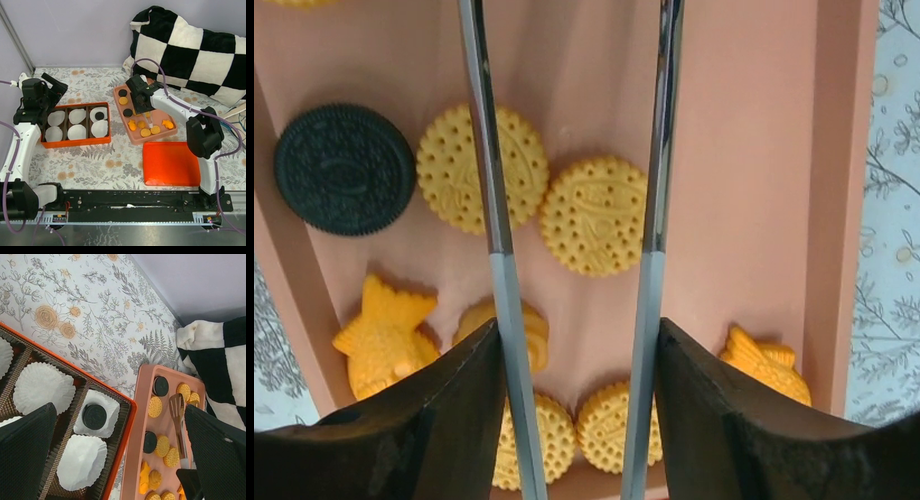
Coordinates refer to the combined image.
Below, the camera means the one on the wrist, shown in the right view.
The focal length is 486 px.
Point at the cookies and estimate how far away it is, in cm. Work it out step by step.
Position in the image: (594, 215)
Edges: (587, 275), (596, 156)
Size in the image = √((596 − 587)² + (275 − 156)²) = 119 px
Actual size ≈ 4.7 cm
Distance = focal length × actual size / size in the image = 486 × 4.7 / 119 = 19.2 cm
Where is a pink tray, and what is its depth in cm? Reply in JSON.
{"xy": [843, 162], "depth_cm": 19.2}
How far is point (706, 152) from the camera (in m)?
0.198
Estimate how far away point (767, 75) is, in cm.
19.2
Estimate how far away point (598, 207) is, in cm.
18.6
